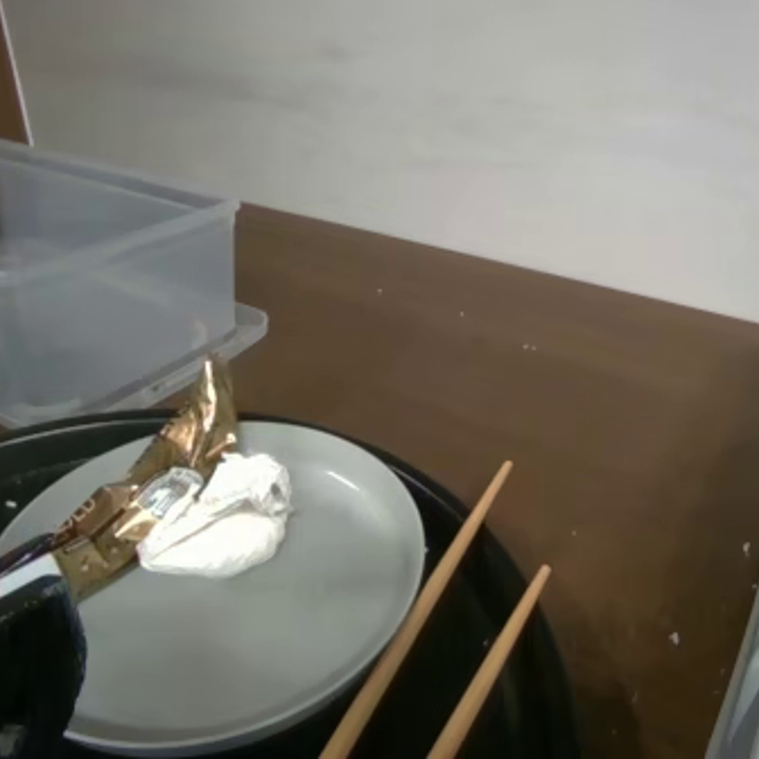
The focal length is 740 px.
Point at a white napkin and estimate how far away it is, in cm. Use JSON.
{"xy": [217, 534], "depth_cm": 31.1}
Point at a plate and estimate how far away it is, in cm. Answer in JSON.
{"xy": [222, 656], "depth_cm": 29.2}
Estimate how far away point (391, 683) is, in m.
0.282
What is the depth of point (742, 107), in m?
0.543
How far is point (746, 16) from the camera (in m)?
0.519
